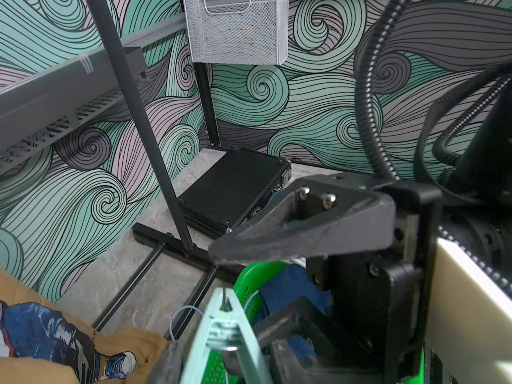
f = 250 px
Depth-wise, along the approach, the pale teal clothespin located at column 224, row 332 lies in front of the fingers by 0.5in.
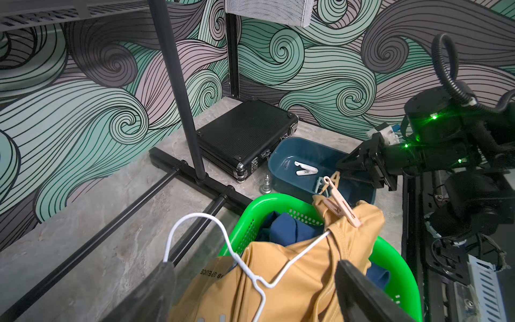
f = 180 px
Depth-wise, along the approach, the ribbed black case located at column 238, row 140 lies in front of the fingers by 16.6in.
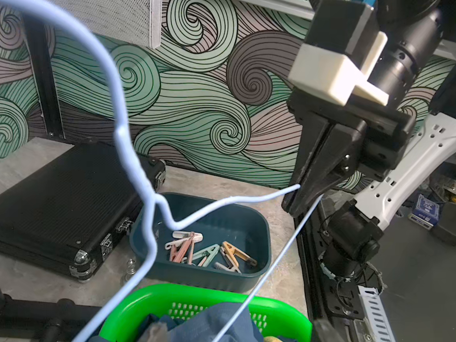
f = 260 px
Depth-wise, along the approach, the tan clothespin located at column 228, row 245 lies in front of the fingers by 14.0in.
